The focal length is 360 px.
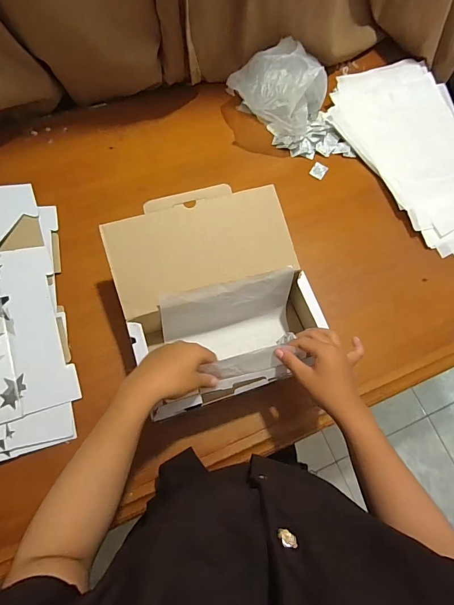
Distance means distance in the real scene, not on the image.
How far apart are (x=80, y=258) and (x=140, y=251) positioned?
0.181 metres

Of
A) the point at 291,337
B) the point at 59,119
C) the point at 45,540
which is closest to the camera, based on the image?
the point at 45,540

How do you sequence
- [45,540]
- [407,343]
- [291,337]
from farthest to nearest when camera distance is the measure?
[407,343] → [291,337] → [45,540]

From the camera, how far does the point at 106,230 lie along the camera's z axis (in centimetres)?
51.6

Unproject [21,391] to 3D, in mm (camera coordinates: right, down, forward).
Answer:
(-311, 135, 540)

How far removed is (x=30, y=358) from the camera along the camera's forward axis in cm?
55.9

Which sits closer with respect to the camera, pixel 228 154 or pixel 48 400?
pixel 48 400

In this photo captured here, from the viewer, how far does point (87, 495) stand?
0.353 meters

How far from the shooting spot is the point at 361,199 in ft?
2.343

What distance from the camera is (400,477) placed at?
386 mm

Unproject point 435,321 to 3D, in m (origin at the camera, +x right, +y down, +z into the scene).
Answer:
(0.388, 0.035, 0.664)

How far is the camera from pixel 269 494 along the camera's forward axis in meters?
0.293

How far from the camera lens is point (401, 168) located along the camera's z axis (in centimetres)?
75.0

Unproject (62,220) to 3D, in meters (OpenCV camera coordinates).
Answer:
(-0.306, -0.152, 0.663)

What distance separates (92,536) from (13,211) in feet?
1.802

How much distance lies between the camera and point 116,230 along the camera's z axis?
518mm

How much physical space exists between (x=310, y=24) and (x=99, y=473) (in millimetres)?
830

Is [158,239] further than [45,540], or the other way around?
[158,239]

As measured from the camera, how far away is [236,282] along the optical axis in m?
0.536

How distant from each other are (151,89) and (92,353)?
0.592 m

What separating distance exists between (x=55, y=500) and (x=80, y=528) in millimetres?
35

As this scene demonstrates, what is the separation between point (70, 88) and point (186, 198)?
39.6cm

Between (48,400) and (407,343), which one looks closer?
(48,400)
